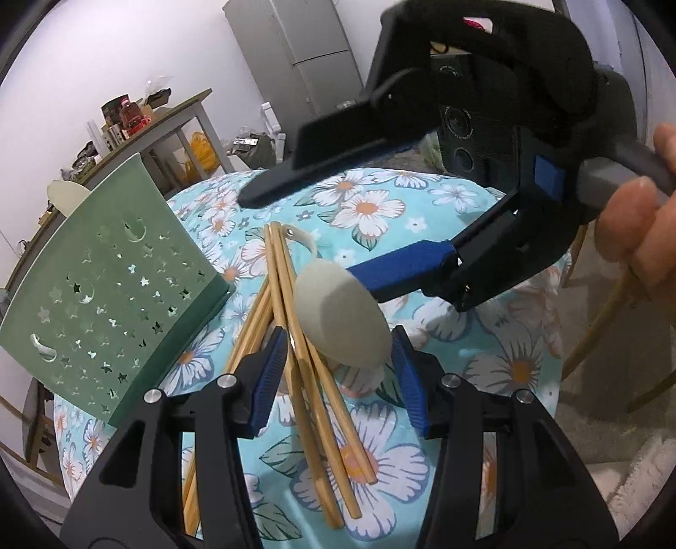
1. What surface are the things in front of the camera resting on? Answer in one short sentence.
They are on a table covered with a light blue floral cloth.
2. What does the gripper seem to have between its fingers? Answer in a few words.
a cream, spoon-like object
3. Let me know the depth of the cream spoon @ (338, 321). Report lengths in cm.
8.8 cm
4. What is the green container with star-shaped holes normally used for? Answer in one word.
storage
